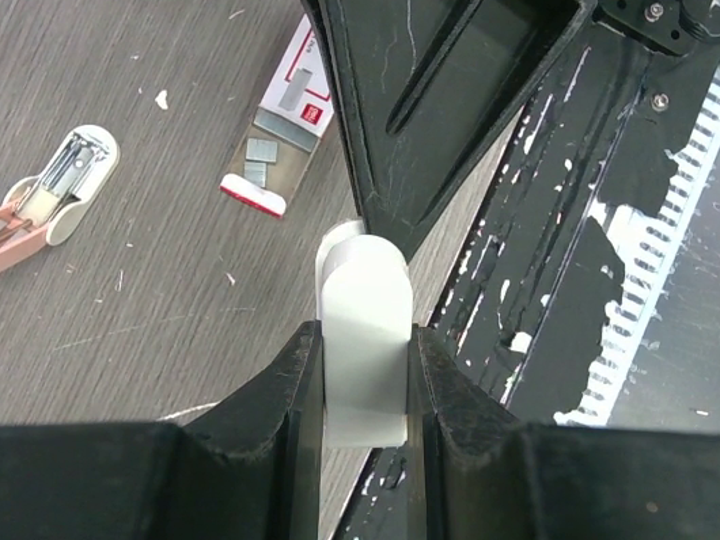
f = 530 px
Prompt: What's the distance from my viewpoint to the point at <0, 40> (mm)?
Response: approximately 287 mm

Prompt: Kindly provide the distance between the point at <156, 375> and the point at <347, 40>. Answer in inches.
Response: approximately 9.0 in

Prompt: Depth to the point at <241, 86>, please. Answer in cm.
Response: approximately 30.4 cm

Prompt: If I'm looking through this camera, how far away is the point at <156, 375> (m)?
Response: approximately 0.296 m

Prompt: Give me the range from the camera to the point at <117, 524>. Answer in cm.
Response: approximately 3.3 cm

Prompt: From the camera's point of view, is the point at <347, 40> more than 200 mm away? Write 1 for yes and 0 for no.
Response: 0

